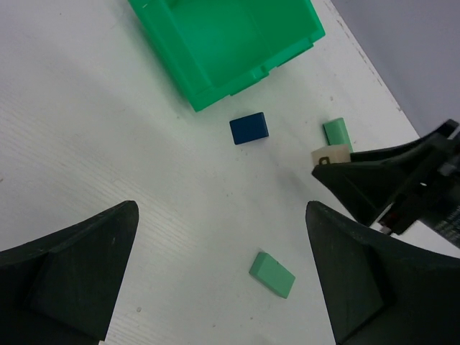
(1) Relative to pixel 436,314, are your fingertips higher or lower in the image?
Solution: The fingertips are higher in the image.
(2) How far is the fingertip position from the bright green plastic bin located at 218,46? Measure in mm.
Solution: Estimated at 254 mm.
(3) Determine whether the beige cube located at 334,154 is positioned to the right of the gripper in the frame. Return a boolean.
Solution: True
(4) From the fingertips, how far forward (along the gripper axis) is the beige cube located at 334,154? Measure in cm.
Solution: 14.0 cm more.
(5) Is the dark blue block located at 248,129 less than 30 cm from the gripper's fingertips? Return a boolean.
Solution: True
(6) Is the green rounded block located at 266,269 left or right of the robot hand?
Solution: Right.
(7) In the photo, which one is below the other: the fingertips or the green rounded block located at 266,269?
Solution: In the photo, the green rounded block located at 266,269 is below the fingertips.
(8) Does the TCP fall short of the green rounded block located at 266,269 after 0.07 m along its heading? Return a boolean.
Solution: False
